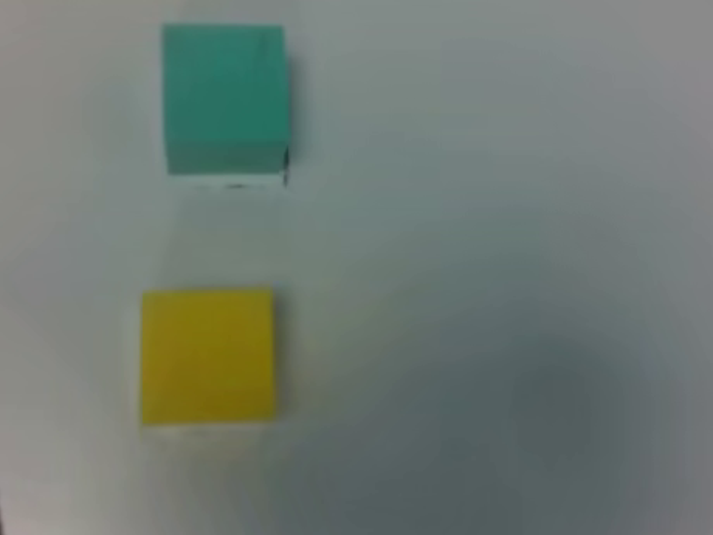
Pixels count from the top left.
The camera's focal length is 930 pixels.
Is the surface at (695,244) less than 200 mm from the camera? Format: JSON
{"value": false}
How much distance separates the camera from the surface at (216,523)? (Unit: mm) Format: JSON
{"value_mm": 310}
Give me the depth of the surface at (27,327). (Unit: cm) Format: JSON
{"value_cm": 31.2}
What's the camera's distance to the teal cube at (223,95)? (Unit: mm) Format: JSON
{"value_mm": 300}
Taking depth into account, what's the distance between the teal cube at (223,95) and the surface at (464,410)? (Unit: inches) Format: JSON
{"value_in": 5.4}
